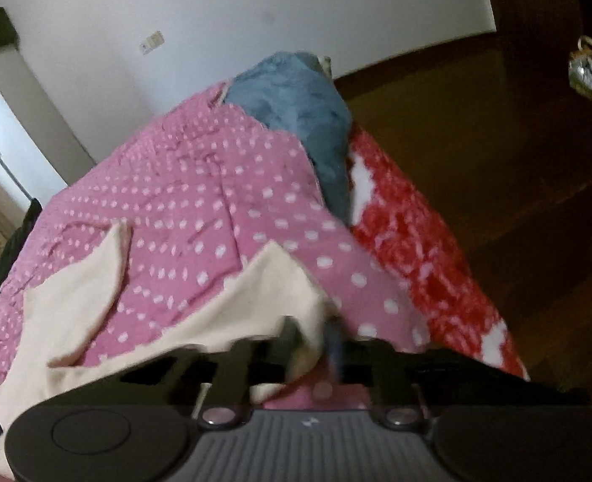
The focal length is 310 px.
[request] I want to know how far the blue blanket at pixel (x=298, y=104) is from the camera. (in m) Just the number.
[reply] 0.6
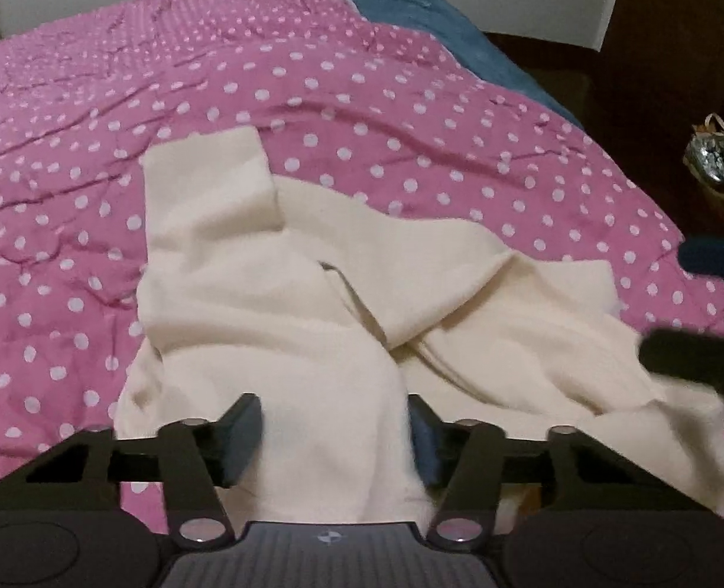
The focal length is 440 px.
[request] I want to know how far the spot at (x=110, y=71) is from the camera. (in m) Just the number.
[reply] 0.5
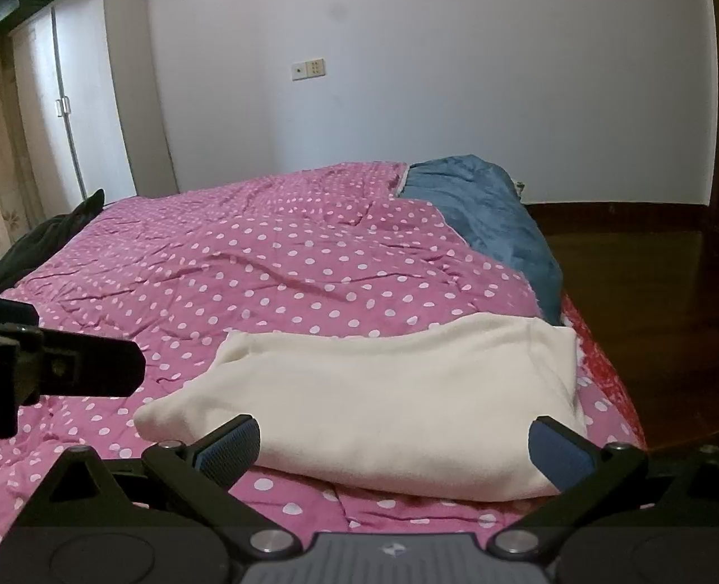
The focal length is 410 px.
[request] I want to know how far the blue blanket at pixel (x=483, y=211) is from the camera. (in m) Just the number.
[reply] 0.8
